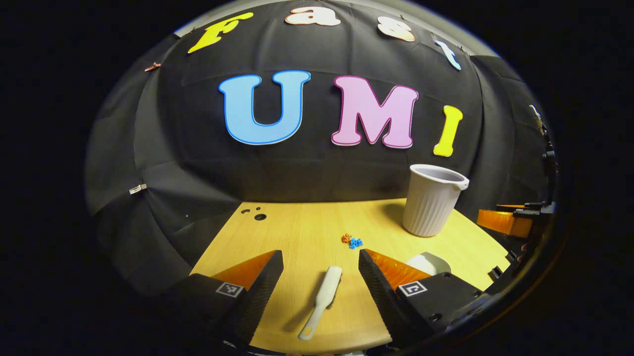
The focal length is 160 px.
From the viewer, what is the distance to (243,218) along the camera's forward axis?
0.591 m

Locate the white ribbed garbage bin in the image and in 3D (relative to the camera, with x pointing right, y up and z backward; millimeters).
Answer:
(431, 202), at (362, -77, -406)

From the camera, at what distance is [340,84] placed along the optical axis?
462 millimetres

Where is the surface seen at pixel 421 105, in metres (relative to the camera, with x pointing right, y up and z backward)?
(0.453, 0.377, -0.506)

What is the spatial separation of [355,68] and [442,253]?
0.801 meters

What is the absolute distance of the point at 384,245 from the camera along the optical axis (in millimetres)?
447

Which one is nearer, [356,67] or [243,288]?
[243,288]

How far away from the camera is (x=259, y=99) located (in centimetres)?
46.0

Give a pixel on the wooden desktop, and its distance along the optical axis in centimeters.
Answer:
(297, 225), 56.7 centimeters

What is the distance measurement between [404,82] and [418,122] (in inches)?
8.39

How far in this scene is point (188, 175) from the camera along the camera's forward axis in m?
0.543

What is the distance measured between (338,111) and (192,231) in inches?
32.58

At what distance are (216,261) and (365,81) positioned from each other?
33.54 inches

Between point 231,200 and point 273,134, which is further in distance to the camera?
point 231,200

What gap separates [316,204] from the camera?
716 mm

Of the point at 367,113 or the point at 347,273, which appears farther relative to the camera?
the point at 367,113

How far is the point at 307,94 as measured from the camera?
477 millimetres

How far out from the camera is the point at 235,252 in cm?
40.2

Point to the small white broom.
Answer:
[321,301]

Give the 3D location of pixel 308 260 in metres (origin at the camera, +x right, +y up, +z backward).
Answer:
(-0.025, -0.256, -0.402)
